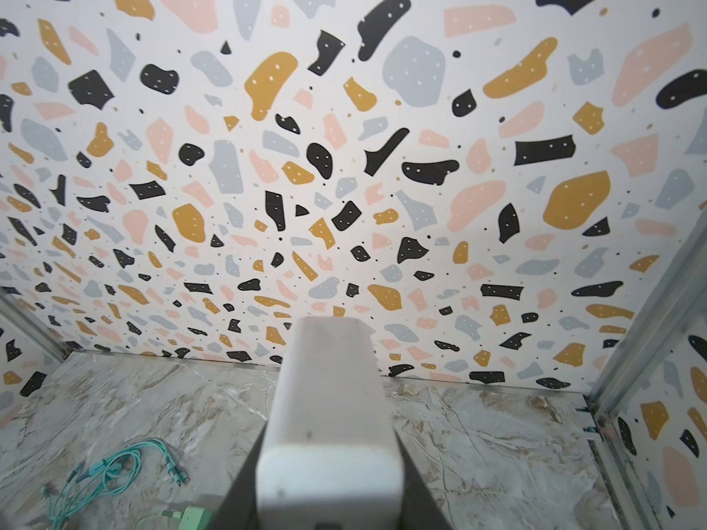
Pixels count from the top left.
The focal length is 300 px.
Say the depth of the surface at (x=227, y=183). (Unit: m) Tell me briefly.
The camera is separated from the surface at (x=227, y=183) by 0.387m.
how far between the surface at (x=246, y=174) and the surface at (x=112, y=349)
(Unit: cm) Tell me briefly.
A string stretched from the surface at (x=246, y=174) to the surface at (x=112, y=349) would measure 66.5cm.
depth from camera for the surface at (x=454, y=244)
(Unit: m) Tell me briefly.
The surface at (x=454, y=244) sits 0.397m from the camera.
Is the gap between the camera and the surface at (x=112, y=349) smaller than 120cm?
Yes.
